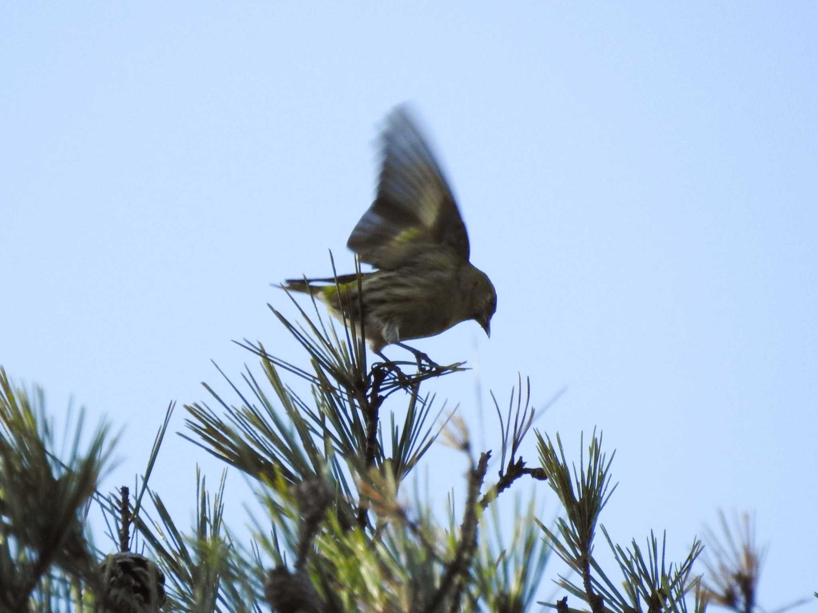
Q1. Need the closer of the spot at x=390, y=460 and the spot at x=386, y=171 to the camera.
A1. the spot at x=390, y=460

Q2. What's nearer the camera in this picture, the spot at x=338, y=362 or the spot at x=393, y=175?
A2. the spot at x=338, y=362

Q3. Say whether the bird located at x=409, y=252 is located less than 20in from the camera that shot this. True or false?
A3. false

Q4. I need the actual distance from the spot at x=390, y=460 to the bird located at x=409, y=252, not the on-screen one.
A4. about 9.5in

